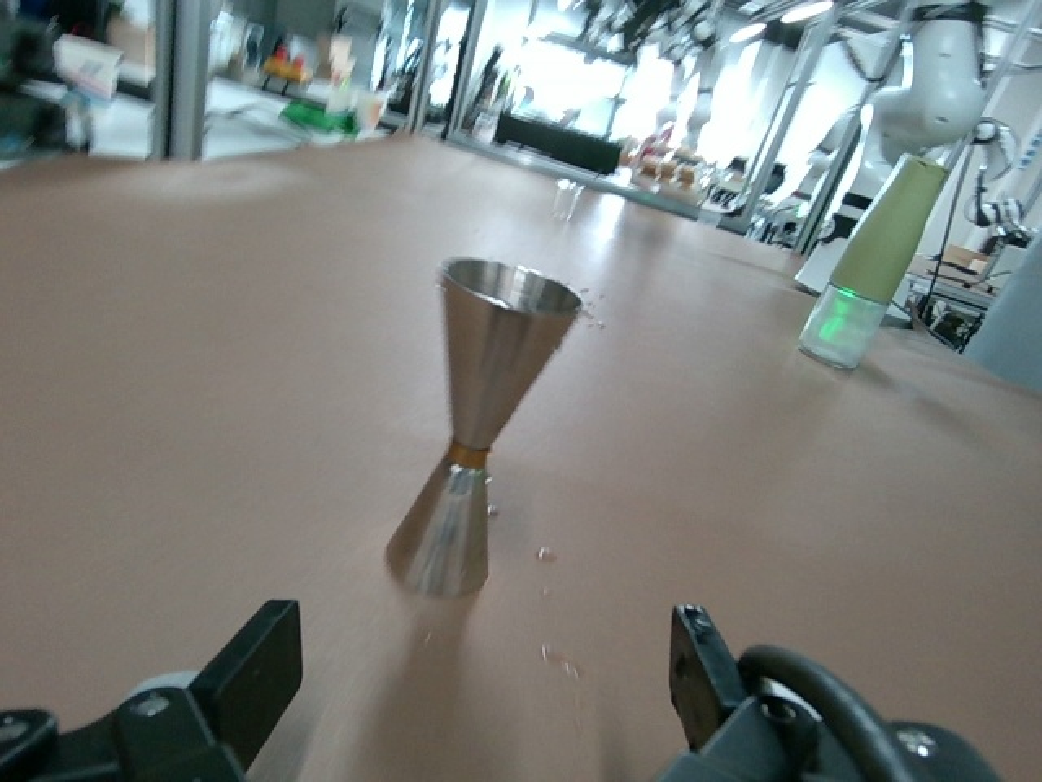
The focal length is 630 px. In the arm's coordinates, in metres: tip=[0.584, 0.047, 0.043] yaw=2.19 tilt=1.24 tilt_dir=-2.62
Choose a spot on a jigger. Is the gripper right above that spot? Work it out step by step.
Jigger: at (508, 316)
Spot straight below the gripper: (450, 751)
Error right in the picture ~ -0.011 m (measured in the arm's xy plane; from this camera angle, the point appears right of the landing spot)
Error up in the picture ~ 0.055 m
Picture right, in the arm's axes = (cos(yaw), sin(yaw)) = (cos(2.19), sin(2.19)) = (-0.580, 0.814)
Picture up, in the arm's axes = (-sin(yaw), cos(yaw)) = (-0.814, -0.580)
Move = error right * picture right + error up * picture up = -0.011 * (-0.580, 0.814) + 0.055 * (-0.814, -0.580) = (-0.038, -0.041) m
New position = tip + move = (0.584, 0.047) + (-0.038, -0.041) = (0.546, 0.006) m
Length of the move = sqrt((-0.038)**2 + (-0.041)**2) = 0.056 m
Lined up (within 0.02 m)? 0.056 >= 0.02, so no
